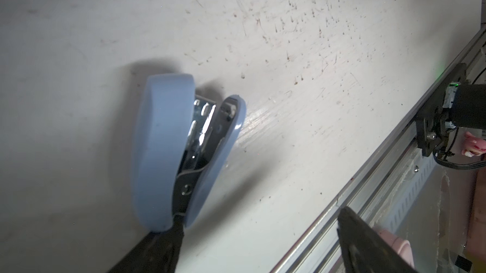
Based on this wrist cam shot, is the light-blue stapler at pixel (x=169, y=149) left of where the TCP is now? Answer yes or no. yes
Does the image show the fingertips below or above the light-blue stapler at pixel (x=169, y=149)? below
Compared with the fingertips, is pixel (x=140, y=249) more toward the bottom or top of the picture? bottom
